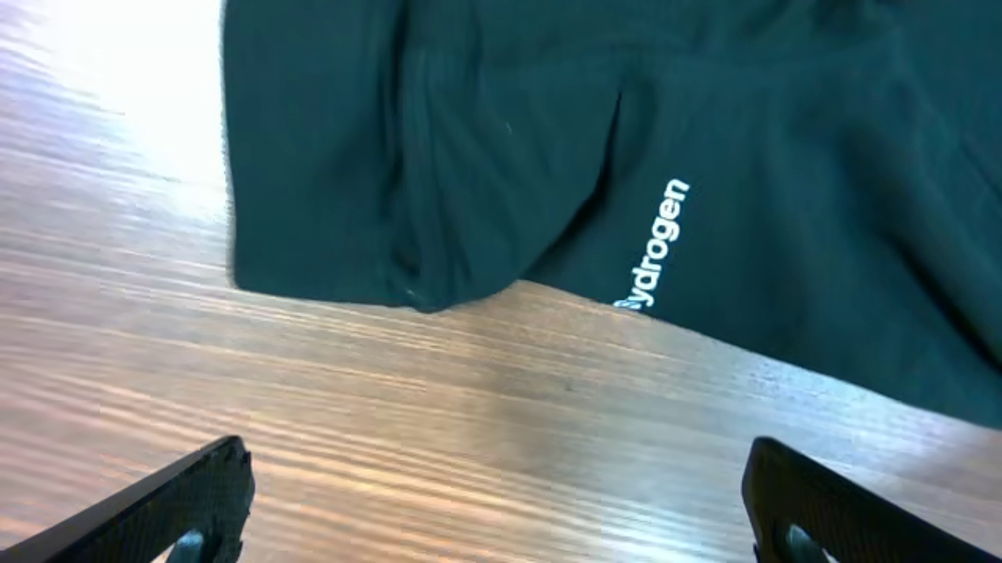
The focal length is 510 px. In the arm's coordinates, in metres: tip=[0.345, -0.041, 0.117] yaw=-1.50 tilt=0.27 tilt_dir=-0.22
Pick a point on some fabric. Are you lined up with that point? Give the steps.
Fabric: at (708, 161)
Spot straight below the gripper: (477, 300)
Offset right in the image ≈ 0.095 m
Offset up in the image ≈ 0.060 m
Image right, in the arm's axes = (cos(yaw), sin(yaw)) = (cos(-1.50), sin(-1.50)) = (0.071, -0.997)
Image up, in the arm's axes = (-sin(yaw), cos(yaw)) = (0.997, 0.071)
Move = offset right * image right + offset up * image up = 0.095 * (0.071, -0.997) + 0.060 * (0.997, 0.071) = (0.067, -0.090) m
New position = tip + move = (0.345, -0.041) + (0.067, -0.090) = (0.412, -0.131) m
Length of the move = sqrt(0.067^2 + (-0.090)^2) = 0.112 m
Lined up (within 0.02 m)? 0.112 >= 0.02, so no
